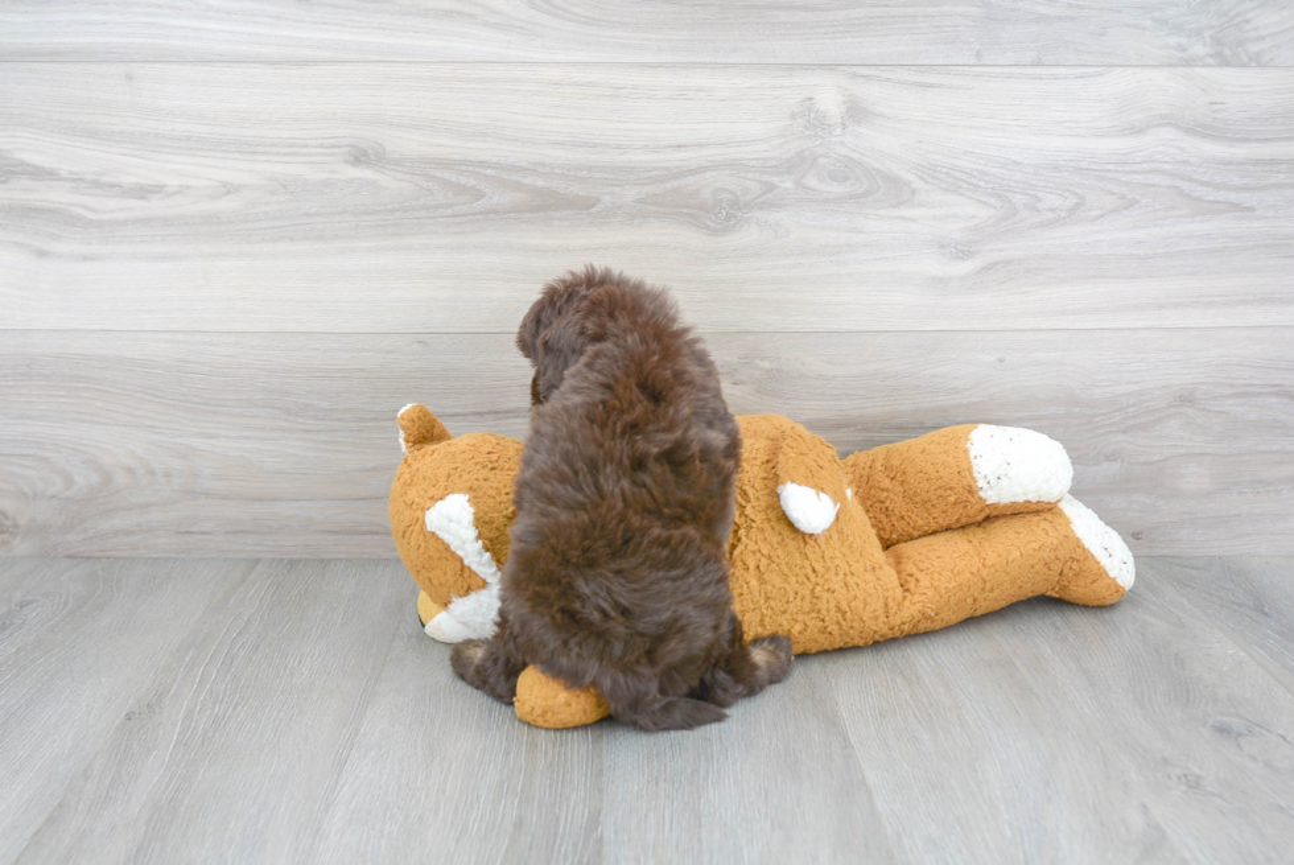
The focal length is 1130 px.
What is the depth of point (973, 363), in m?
0.919
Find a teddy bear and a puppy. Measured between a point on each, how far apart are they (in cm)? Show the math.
Teddy bear: pixel (791, 536), depth ≈ 78.6 cm
Puppy: pixel (622, 515), depth ≈ 67.3 cm
Gap across the image ≈ 11.8 cm
Depth gap = 78.6 - 67.3 = 11.3 cm
Total distance = sqrt(gap across the image^2 + depth gap^2) = sqrt(11.8^2 + 11.3^2) = 16.3 cm
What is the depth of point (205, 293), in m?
0.900
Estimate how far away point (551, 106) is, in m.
0.870
